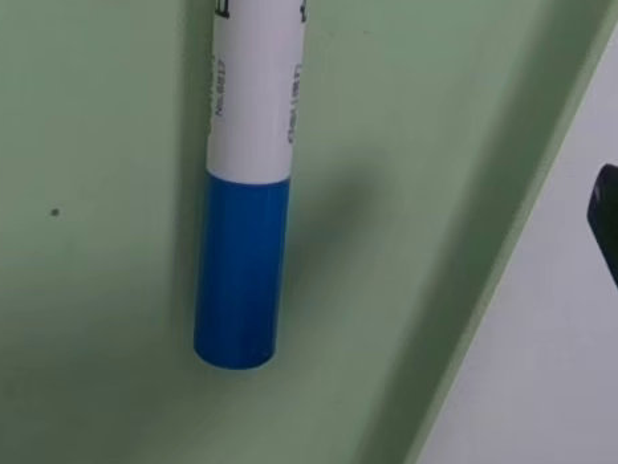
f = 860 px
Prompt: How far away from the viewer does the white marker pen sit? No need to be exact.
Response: About 0.14 meters.

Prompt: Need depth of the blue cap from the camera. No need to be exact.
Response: About 0.16 meters.

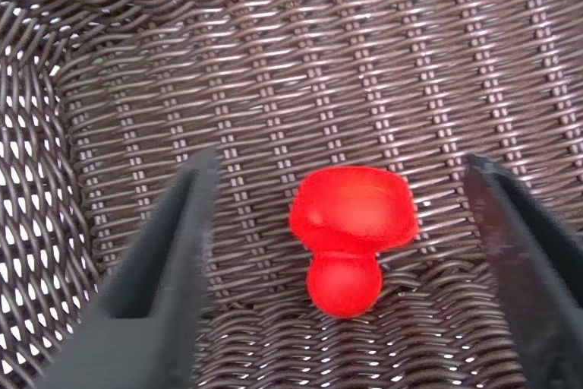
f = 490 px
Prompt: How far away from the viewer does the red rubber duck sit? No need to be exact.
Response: About 0.17 meters.

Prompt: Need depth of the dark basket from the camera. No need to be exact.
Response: About 0.21 meters.

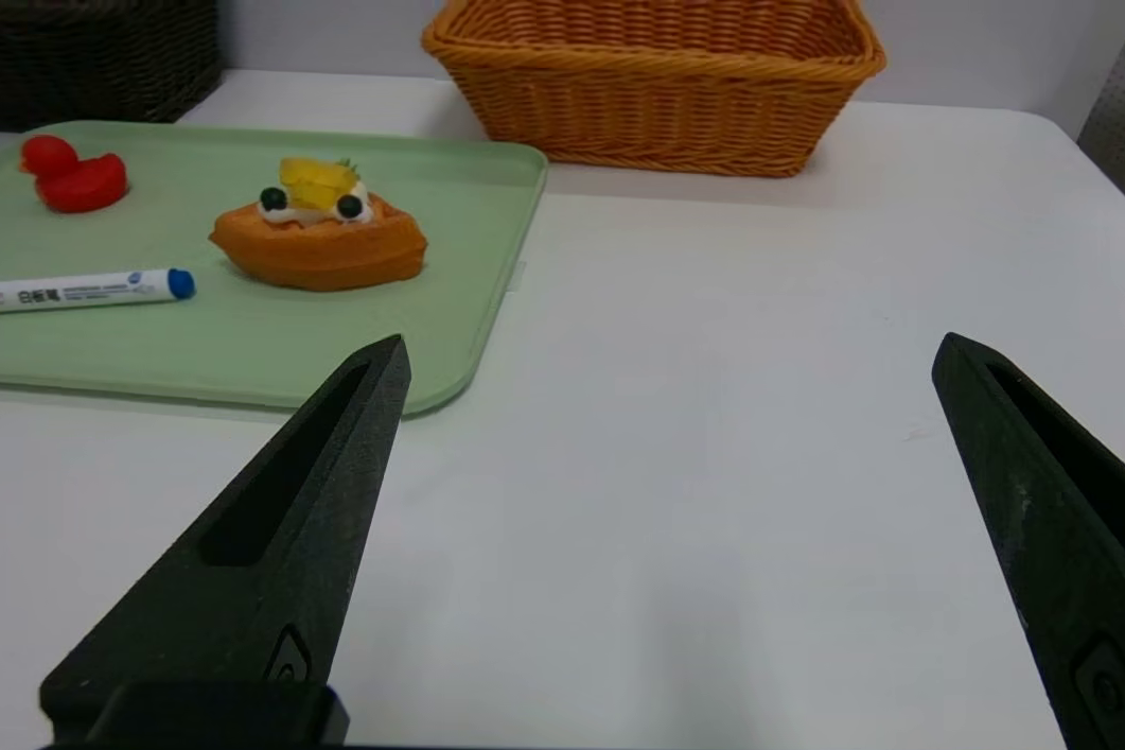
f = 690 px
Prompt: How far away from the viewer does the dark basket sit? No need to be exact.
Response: About 0.47 meters.

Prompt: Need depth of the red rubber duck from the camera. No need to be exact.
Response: About 0.42 meters.

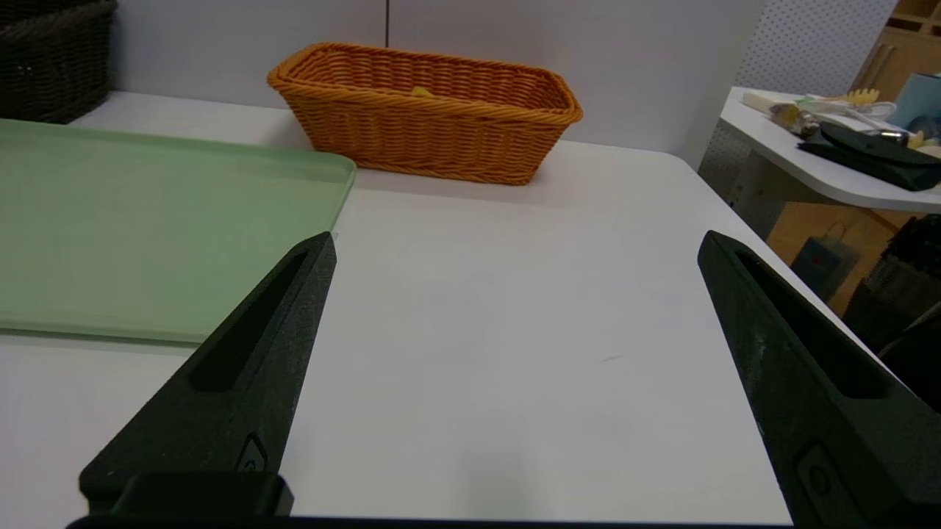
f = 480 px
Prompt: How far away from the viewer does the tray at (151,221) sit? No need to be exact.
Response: About 0.36 meters.

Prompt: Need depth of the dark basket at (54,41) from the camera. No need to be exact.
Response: About 0.44 meters.

